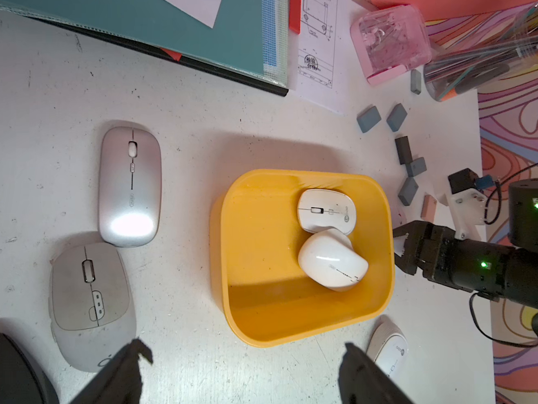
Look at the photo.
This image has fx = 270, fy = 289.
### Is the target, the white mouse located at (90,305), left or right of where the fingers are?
Left.

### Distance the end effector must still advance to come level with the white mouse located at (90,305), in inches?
4.2 in forward.

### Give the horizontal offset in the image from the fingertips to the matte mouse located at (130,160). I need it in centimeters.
About 10.4 cm to the left, I think.

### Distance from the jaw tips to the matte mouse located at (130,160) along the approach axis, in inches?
About 7.5 in, forward only.

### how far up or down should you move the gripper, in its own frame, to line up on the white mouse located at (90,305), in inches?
Go 3.3 in down.

